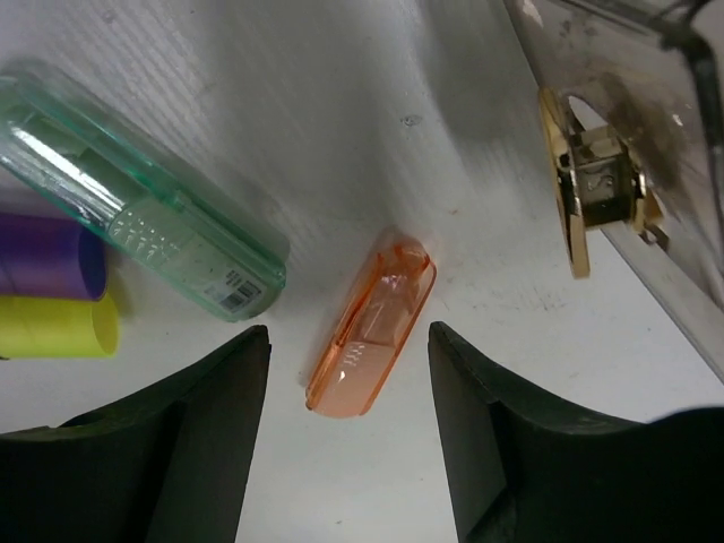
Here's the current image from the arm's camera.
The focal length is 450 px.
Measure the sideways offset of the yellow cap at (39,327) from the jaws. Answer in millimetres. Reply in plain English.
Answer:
I need to move sideways to line up with the yellow cap at (39,327), and the move is 92 millimetres left.
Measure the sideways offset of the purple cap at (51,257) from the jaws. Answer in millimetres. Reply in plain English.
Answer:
I need to move sideways to line up with the purple cap at (51,257), and the move is 77 millimetres left.
